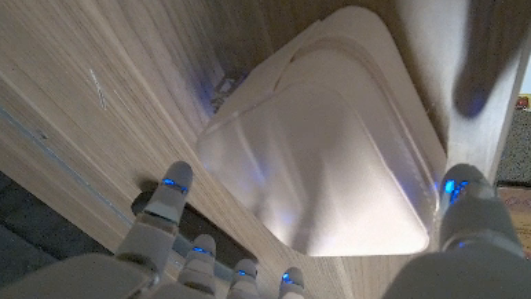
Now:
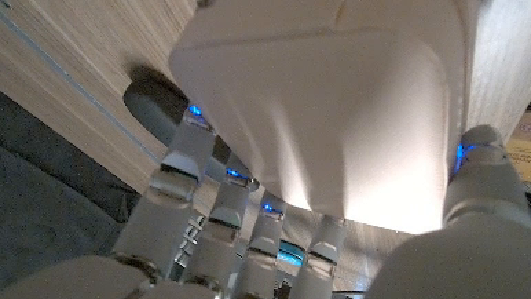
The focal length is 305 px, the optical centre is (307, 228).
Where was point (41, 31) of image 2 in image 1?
[69, 154]
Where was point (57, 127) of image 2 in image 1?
[78, 224]
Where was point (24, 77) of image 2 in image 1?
[53, 186]
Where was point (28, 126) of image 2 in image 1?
[54, 222]
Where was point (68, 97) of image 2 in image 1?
[88, 201]
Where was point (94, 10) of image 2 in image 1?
[111, 141]
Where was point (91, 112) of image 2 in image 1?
[107, 213]
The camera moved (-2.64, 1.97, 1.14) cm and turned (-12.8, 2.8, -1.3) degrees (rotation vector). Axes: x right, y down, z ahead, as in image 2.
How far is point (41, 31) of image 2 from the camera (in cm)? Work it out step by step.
In image 1: (69, 154)
Lens distortion: small, but non-square pixels can throw off triangulation
Estimated depth ≈ 29.9 cm
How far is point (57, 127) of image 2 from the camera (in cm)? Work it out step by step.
In image 1: (78, 224)
Lens distortion: small, but non-square pixels can throw off triangulation
Estimated depth ≈ 56.2 cm
